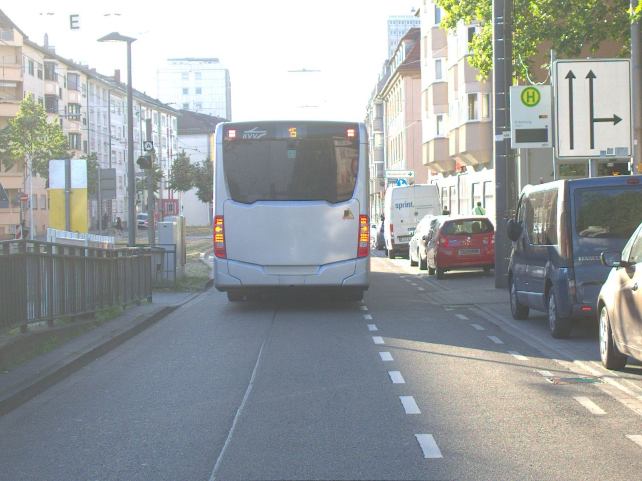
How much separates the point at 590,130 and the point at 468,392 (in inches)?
431

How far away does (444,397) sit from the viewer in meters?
11.7

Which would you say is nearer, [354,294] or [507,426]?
[507,426]

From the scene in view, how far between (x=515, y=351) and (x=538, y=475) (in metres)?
7.73

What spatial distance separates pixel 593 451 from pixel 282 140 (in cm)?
1307

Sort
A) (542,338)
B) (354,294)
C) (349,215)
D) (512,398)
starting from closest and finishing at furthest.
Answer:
(512,398)
(542,338)
(349,215)
(354,294)

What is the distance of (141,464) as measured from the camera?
8.52m

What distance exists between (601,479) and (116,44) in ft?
54.5

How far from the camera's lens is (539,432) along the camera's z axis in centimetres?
984

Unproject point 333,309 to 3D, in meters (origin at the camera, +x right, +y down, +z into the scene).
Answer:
(0.20, 1.13, 22.72)

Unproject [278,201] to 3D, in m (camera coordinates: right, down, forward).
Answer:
(-0.67, -0.63, 21.87)

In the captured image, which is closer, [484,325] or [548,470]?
[548,470]

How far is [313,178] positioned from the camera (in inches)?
850

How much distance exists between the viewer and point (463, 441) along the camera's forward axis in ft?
31.1

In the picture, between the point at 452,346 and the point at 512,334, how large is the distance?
205cm

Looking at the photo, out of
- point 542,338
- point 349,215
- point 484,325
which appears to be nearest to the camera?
point 542,338

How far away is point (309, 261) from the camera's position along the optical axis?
21576mm

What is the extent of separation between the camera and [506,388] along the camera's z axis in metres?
12.3

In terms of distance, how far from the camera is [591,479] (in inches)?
318

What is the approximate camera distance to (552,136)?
903 inches

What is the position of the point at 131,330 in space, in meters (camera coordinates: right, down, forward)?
(-2.41, 1.13, 17.49)

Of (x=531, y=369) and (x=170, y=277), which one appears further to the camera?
(x=170, y=277)

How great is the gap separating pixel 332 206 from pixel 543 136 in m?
4.00
